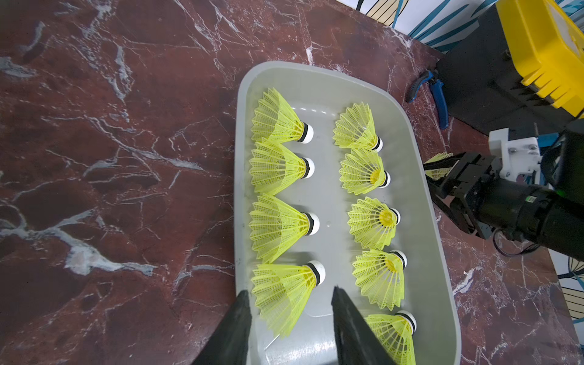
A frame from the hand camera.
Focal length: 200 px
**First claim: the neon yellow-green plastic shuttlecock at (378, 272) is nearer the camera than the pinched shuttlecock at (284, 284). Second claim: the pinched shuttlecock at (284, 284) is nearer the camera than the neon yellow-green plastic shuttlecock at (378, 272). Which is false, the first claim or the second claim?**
the first claim

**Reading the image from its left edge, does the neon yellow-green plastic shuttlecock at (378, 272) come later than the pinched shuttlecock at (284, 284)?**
yes

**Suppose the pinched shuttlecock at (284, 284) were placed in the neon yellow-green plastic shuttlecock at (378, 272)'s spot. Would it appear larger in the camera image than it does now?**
no

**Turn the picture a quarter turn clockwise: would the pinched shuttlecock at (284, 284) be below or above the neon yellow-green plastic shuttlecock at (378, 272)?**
above

